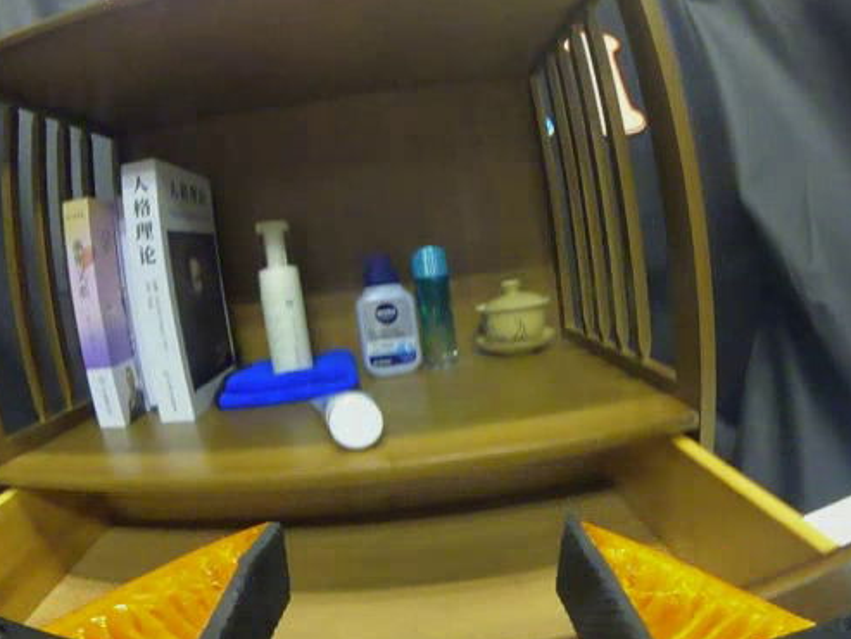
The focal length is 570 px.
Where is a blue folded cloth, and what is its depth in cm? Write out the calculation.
Location: (289, 379)
Opposite edges: (219, 391), (358, 370)
Size in pixels = sqrt((358 - 219)^2 + (391 - 370)^2) = 141 px
True size: about 13.4 cm
Distance = focal length * true size / size in pixels = 570 * 13.4 / 141 = 54.2 cm
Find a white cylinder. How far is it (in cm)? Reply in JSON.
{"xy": [353, 420], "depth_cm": 35.9}
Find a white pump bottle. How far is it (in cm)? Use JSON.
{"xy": [282, 299], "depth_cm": 56.2}
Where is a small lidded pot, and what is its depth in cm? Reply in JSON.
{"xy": [513, 318], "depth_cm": 58.4}
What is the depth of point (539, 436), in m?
0.356
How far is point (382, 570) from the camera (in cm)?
40.1
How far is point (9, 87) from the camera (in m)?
0.380
